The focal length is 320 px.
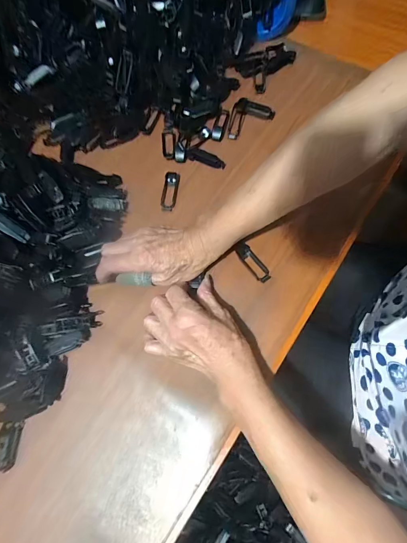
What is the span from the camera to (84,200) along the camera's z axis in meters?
0.426

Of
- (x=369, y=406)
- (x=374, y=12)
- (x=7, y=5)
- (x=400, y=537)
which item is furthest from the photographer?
(x=374, y=12)

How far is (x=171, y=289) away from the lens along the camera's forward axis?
0.349m

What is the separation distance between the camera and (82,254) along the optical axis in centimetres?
40.6

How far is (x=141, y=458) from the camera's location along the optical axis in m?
0.337

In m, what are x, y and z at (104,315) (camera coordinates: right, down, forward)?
(-0.123, 0.055, 0.396)

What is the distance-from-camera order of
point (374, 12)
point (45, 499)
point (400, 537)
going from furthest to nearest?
point (374, 12), point (45, 499), point (400, 537)

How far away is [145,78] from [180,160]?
0.131 metres

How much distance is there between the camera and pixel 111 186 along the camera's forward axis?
447 millimetres

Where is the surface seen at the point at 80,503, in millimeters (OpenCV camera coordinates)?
(-128, 242, 328)

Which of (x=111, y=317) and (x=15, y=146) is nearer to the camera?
(x=111, y=317)

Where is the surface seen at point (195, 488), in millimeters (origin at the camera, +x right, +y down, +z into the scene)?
(-8, 223, 322)

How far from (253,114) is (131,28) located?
214 millimetres

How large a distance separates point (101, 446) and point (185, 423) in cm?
9.4

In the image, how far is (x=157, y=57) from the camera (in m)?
0.468

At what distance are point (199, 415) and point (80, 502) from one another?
0.490 ft

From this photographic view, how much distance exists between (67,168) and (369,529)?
1.710 ft

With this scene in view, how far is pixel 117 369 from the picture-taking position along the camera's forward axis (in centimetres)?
37.8

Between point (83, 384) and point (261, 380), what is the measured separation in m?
0.208

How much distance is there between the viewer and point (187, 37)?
1.574 feet

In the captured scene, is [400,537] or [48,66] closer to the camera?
[400,537]

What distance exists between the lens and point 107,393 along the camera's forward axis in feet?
1.200

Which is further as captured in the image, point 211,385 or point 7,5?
point 7,5
